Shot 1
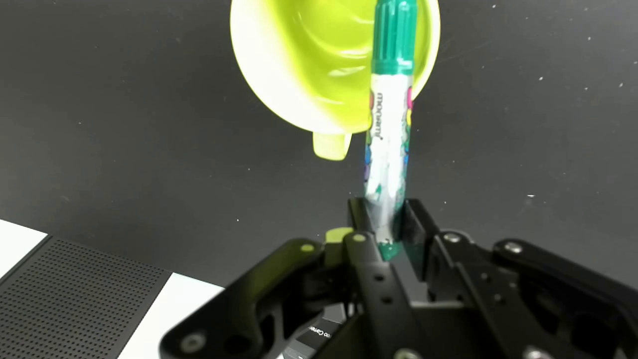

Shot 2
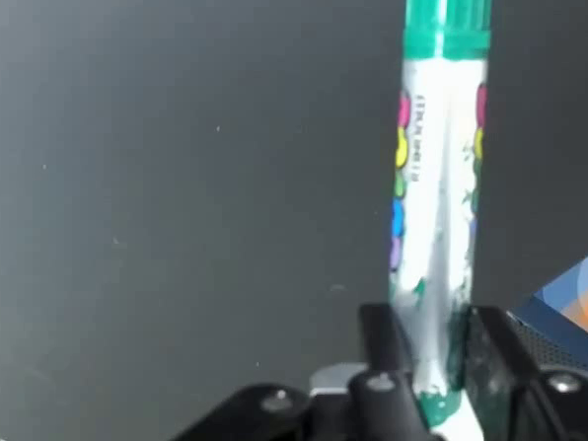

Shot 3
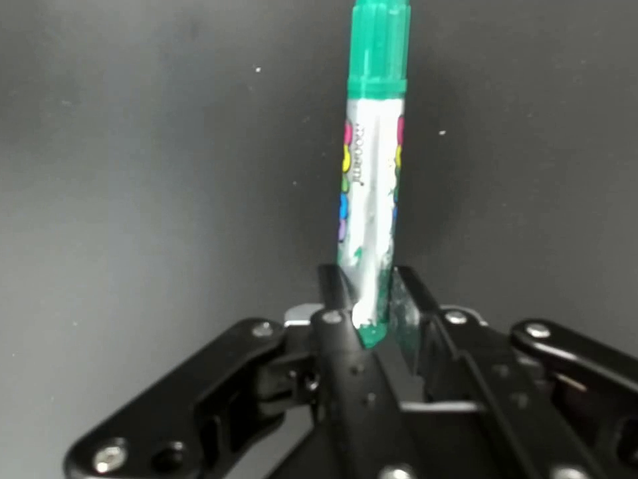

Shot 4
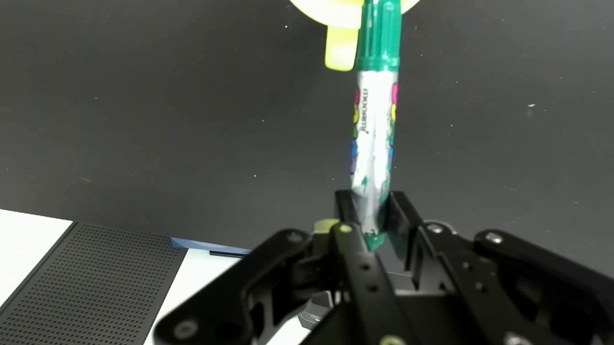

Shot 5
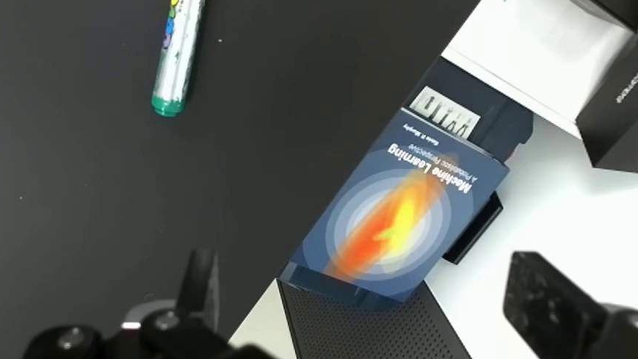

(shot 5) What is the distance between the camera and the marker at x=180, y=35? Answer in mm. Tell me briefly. Around 296 mm.
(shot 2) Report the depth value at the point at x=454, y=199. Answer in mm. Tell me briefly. It's about 155 mm away.
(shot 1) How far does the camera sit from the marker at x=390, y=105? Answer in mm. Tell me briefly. Its depth is about 149 mm.
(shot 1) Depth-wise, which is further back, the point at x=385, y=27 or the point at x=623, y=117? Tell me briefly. The point at x=623, y=117 is the farther one.
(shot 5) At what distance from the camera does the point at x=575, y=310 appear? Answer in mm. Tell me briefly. Roughly 132 mm.
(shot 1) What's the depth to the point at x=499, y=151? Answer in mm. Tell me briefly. Its depth is about 265 mm.
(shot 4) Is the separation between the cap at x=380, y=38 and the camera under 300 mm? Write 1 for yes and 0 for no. 1
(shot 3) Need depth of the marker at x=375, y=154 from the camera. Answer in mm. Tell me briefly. 152 mm or so.
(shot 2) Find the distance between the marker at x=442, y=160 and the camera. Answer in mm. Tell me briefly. 153 mm, roughly.
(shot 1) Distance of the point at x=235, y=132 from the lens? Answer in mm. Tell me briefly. That's 305 mm.
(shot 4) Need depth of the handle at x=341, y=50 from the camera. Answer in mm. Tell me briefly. Around 207 mm.
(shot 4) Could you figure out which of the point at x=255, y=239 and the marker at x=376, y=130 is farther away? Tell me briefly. The point at x=255, y=239 is further.
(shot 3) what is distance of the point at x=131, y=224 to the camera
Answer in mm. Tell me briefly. The point at x=131, y=224 sits about 179 mm away.
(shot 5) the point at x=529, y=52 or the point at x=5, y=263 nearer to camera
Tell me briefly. That's the point at x=5, y=263.
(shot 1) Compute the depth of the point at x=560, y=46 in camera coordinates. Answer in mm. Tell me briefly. Close to 216 mm.
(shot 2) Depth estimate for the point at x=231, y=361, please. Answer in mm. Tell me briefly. It's about 488 mm away.
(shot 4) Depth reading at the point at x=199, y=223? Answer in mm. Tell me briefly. I'd say 434 mm.
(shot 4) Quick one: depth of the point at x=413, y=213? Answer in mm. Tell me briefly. Close to 142 mm.
